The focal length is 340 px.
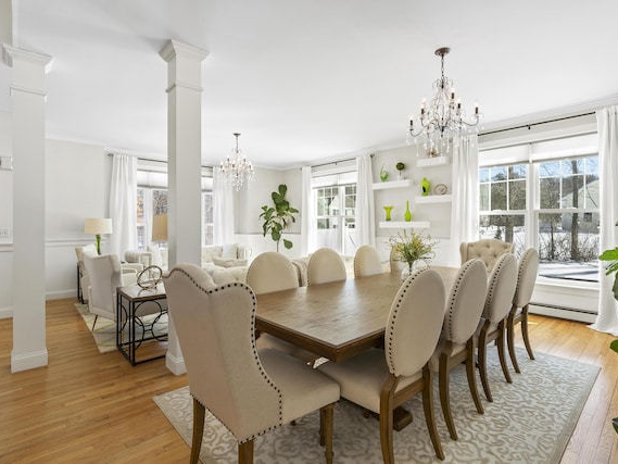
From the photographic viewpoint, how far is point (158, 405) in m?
2.26

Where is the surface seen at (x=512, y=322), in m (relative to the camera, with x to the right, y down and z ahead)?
(1.68, 0.75, 2.77)

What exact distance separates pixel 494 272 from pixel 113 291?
346cm

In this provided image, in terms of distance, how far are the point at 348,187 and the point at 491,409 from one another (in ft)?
17.4

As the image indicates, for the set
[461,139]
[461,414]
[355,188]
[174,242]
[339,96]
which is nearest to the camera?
[461,414]

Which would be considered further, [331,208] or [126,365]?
[331,208]

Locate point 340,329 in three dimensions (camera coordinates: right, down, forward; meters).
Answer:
(0.15, 0.46, 1.57)

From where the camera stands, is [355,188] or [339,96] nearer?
[339,96]

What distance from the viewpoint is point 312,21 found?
93.4 inches

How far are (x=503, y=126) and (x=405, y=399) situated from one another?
14.2ft

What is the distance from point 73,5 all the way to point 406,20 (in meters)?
2.23

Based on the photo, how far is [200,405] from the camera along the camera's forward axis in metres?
1.63

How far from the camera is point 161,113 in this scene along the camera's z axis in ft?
14.2

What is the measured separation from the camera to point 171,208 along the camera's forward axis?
2.71 meters

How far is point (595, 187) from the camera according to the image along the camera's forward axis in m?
4.09

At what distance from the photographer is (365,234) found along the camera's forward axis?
628 centimetres

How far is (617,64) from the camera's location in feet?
9.91

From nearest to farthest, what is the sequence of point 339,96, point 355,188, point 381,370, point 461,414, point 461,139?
1. point 381,370
2. point 461,414
3. point 339,96
4. point 461,139
5. point 355,188

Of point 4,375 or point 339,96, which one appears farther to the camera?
point 339,96

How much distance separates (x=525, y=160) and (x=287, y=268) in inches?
154

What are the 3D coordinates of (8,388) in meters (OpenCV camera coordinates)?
(-2.22, 1.15, 2.49)

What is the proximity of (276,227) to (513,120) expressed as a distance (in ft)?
15.9

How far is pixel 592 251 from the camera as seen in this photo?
4.18m
